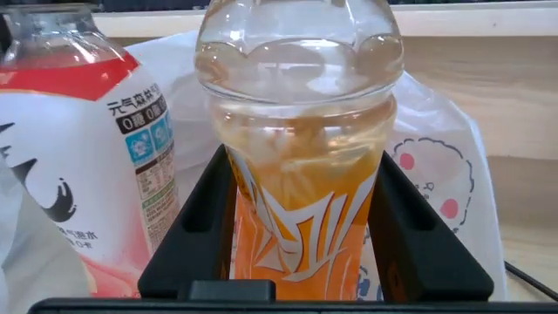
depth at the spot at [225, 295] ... 6.2 cm
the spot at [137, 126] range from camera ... 11.8 cm
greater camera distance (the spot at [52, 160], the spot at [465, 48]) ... The spot at [465, 48]
